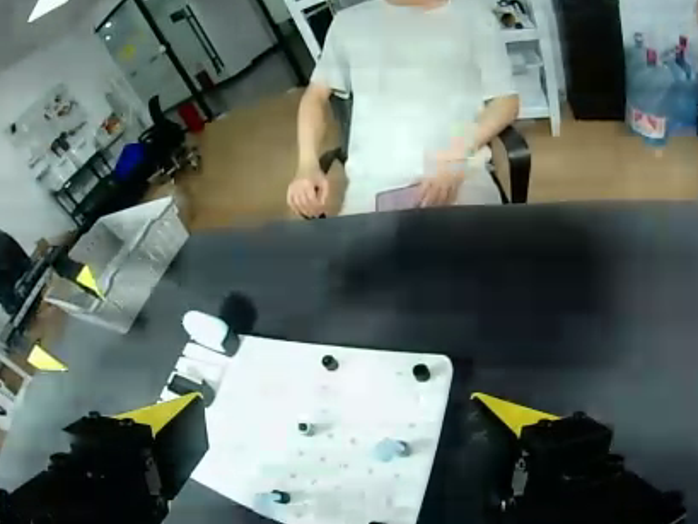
Q1. Can the camera see the board right now? True or false?
A1. True

Q2. For this image, determine the depth of pixel (210, 2). [metres] Round it. Reply in plain English.
A2. Looks like 3.3 m.

Q3. Find the distance between pixel (115, 21) and the camera. [metres] Round it. Reply in plain English.
A3. I'd estimate 3.3 m.

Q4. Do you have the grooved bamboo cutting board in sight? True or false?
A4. False

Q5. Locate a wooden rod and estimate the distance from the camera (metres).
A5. I can't answer that: there isn't a wooden rod in the photo.

